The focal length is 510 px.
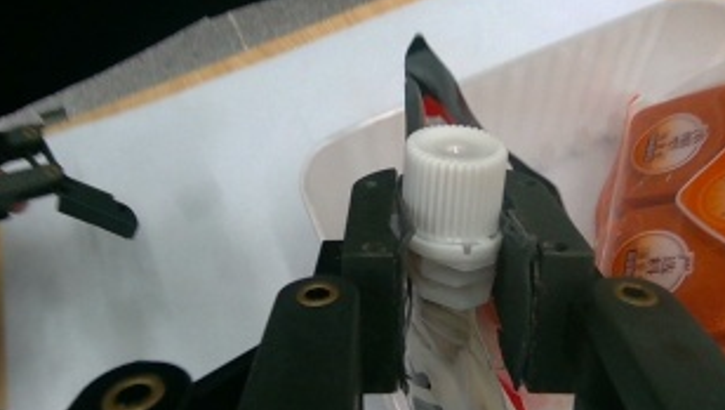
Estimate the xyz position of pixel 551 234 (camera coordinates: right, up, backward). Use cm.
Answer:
(3.0, -0.5, -7.8)

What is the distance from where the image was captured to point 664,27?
0.835ft

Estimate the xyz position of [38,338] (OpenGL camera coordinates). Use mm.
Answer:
(-184, -76, -309)

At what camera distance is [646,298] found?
0.222ft

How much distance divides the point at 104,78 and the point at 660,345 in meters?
1.501

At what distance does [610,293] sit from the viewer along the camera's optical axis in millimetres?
69

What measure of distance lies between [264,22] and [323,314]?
144.1 centimetres

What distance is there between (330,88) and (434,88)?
0.653 feet

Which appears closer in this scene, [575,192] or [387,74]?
[575,192]

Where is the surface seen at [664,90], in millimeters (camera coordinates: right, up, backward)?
(179, 67, -286)

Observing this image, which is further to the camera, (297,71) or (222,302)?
(297,71)

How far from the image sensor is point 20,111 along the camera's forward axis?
126.9 centimetres

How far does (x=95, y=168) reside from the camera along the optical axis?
36.5 centimetres

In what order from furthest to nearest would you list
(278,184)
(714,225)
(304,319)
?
(278,184) > (714,225) > (304,319)

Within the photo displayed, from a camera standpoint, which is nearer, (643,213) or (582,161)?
(643,213)

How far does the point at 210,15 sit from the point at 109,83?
0.323 meters

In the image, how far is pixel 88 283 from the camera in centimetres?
32.1

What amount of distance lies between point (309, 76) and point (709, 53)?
0.837 ft

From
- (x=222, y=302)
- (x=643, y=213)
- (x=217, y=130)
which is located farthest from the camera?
(x=217, y=130)

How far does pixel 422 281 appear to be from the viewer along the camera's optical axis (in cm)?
9.4

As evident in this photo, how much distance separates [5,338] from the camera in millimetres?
313

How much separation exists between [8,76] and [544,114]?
129.4 cm

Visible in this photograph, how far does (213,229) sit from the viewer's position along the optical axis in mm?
325
